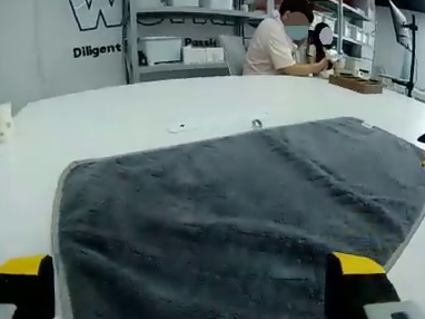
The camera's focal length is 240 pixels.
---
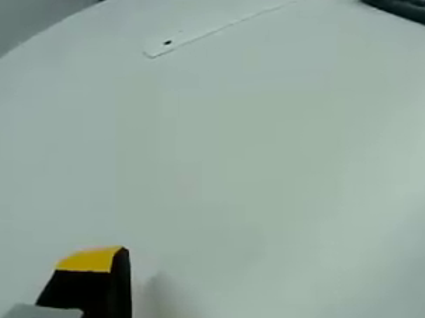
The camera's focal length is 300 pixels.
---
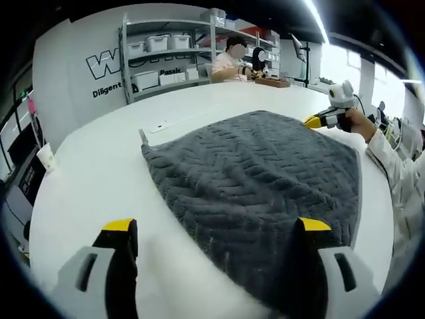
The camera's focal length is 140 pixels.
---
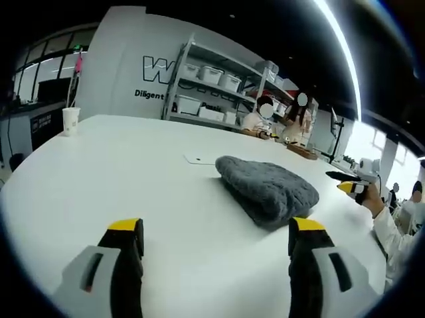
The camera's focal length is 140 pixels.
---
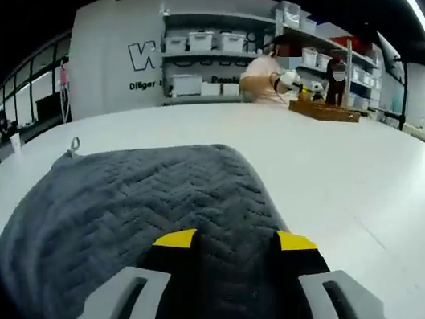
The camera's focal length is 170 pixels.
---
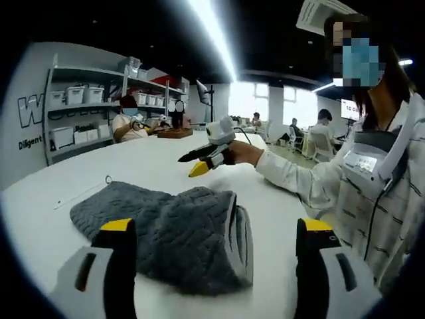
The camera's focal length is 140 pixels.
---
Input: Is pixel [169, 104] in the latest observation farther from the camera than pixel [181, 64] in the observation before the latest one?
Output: yes
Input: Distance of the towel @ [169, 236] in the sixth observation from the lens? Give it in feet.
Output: 0.5
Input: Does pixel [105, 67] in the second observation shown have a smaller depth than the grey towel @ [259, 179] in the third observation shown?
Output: no
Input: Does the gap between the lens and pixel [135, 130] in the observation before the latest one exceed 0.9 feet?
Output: yes
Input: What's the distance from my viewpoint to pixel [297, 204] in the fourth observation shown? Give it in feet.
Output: 0.6
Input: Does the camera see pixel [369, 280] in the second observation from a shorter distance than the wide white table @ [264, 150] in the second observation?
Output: yes
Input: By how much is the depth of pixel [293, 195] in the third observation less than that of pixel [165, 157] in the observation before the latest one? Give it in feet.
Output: 0.4
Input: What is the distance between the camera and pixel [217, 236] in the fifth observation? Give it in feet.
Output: 0.4
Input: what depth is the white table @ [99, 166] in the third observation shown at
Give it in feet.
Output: 0.7
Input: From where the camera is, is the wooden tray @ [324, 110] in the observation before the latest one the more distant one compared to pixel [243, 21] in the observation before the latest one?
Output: no
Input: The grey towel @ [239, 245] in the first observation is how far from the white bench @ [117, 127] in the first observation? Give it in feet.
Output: 1.2
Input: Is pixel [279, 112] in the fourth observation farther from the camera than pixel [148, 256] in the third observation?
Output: yes
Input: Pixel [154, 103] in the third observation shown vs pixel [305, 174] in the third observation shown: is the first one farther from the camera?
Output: yes
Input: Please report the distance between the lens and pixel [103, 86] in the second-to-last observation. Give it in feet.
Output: 6.8
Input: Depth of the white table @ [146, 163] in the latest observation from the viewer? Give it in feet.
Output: 1.8
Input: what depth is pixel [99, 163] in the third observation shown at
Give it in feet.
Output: 0.8
